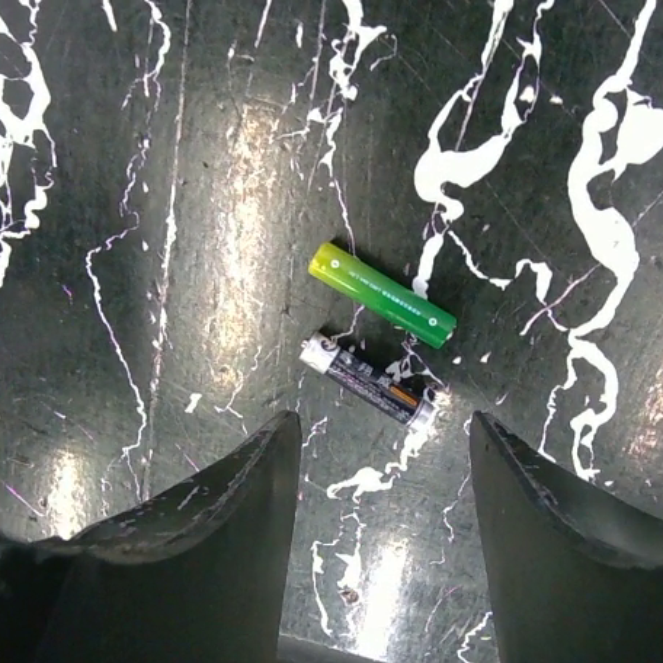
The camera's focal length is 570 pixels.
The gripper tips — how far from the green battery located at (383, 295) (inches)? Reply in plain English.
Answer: Measured at the fingertips, my distance to the green battery located at (383, 295) is 1.4 in.
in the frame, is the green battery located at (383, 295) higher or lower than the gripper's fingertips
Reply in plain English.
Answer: In the frame, the green battery located at (383, 295) appears higher than the gripper's fingertips.
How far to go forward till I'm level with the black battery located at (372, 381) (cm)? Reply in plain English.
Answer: Counting only the direction the gripper points, the black battery located at (372, 381) is ahead of the jaw tips by 2.0 cm.
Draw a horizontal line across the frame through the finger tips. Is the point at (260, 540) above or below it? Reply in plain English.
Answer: In the frame, the point at (260, 540) is below the finger tips.
